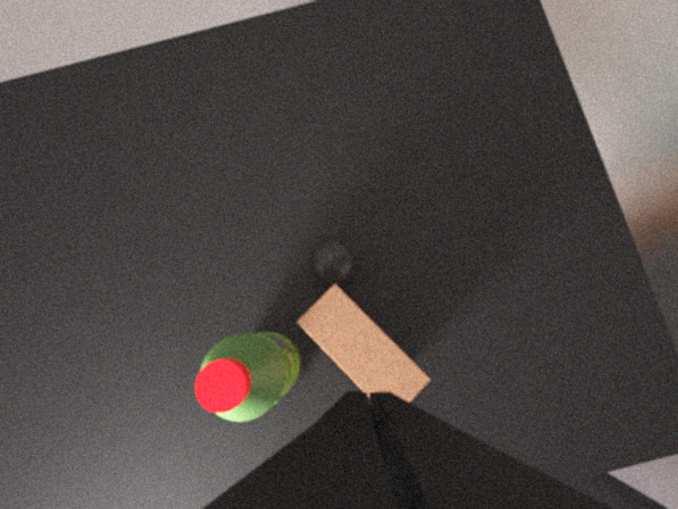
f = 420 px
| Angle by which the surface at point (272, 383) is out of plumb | 30° |
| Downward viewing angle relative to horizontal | 80° |
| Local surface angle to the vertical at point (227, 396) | 90° |
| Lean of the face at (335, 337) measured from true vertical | 90° |
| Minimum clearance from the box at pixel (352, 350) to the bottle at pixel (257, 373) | 2.6 cm |
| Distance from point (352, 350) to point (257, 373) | 6.3 cm |
